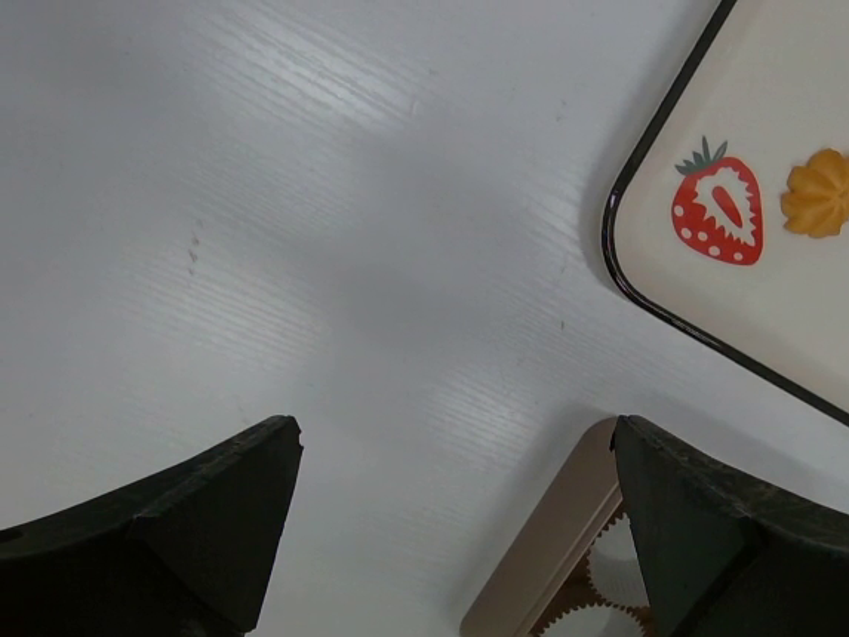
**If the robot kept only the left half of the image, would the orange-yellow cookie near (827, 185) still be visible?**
No.

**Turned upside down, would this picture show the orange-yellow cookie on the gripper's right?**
No.

